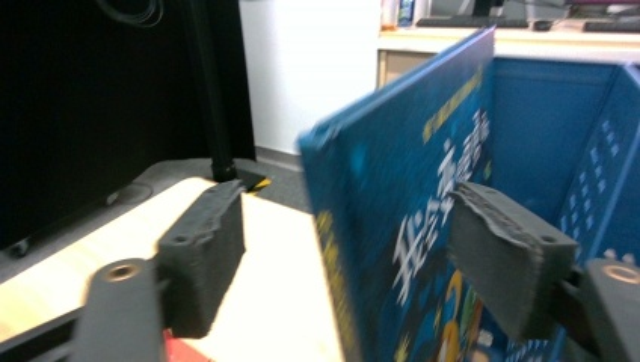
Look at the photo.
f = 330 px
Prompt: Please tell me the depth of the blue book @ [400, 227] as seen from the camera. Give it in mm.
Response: Around 112 mm.

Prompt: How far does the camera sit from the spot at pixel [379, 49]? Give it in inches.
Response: 52.9 in, roughly.

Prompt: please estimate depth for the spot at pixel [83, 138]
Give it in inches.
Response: Looks like 52.8 in.

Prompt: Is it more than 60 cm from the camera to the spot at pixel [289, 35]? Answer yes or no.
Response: yes

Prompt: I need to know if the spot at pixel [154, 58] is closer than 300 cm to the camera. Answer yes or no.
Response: yes

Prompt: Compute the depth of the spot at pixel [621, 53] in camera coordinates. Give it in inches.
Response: That's 38.8 in.

